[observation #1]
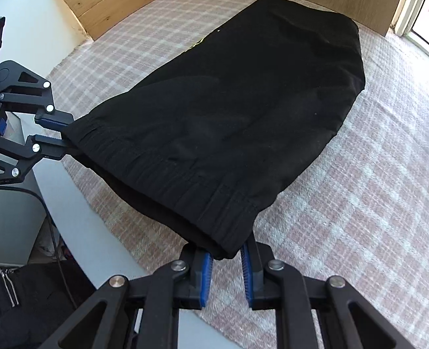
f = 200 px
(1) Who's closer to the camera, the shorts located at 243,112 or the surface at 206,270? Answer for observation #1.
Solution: Looks like the surface at 206,270.
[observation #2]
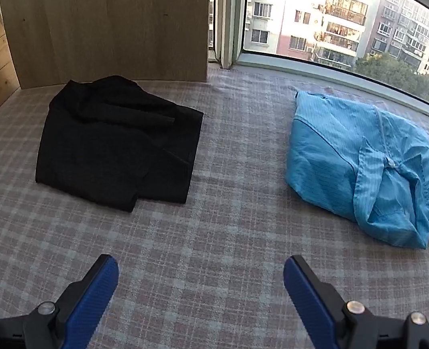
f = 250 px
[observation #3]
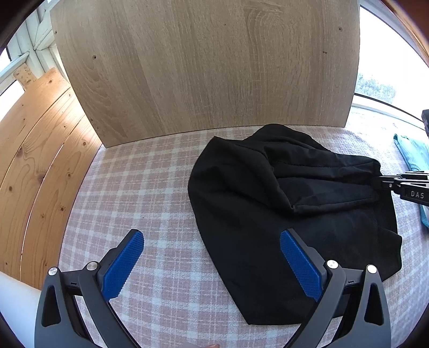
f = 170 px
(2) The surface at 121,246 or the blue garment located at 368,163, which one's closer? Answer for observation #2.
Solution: The surface at 121,246, by the look of it.
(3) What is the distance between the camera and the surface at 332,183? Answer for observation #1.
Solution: About 17.8 centimeters.
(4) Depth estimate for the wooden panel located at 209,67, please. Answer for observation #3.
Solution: It's 20.1 centimeters away.
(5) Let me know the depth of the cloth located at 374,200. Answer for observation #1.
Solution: It's about 16.5 centimeters away.
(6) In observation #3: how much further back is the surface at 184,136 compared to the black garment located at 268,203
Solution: 11.9 centimeters more distance.
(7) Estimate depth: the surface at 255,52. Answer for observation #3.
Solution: Depth: 17.6 centimeters.
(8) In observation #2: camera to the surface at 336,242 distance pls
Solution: Roughly 28.7 centimeters.
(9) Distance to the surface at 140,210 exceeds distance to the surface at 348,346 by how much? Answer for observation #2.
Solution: Just about 25.6 centimeters.
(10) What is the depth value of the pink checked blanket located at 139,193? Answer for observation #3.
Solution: Its depth is about 24.1 centimeters.
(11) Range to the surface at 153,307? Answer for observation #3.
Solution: Depth: 14.9 centimeters.
